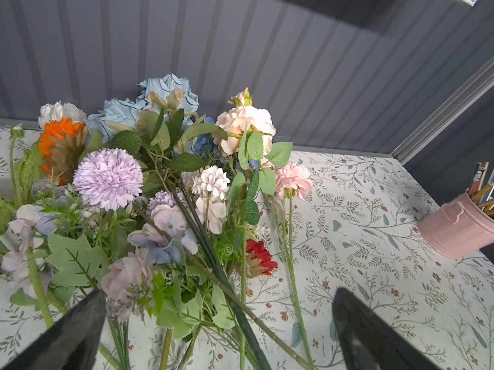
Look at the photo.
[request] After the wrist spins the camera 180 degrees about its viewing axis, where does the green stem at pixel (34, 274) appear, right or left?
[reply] right
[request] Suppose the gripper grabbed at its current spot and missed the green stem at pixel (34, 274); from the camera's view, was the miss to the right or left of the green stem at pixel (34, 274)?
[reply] right
